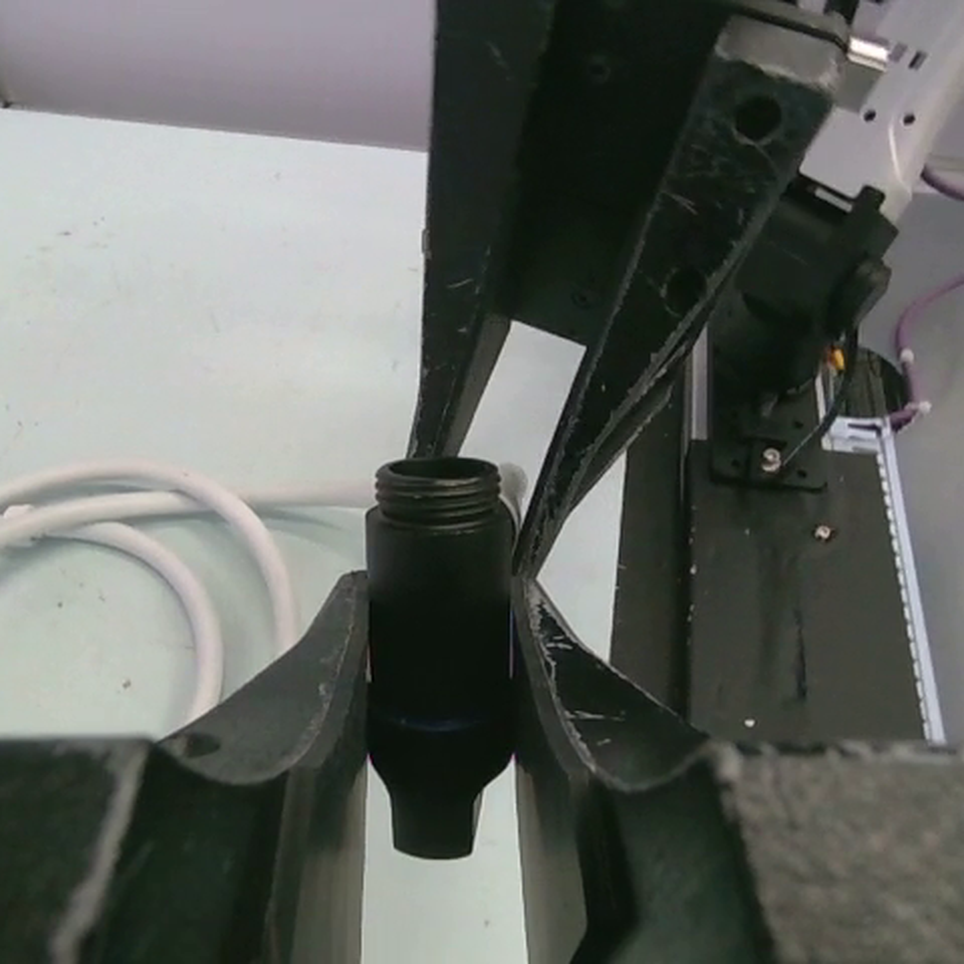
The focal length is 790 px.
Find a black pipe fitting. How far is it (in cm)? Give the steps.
Pixel: (438, 683)
Edges: (441, 454), (441, 858)
Size in pixels = 858 − 454 = 404 px
Actual size ≈ 6.6 cm
Depth = focal length × actual size / size in pixels = 790 × 6.6 / 404 = 12.9 cm
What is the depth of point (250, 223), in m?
0.647
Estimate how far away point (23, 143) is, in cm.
71.7
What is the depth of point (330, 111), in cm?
76.6
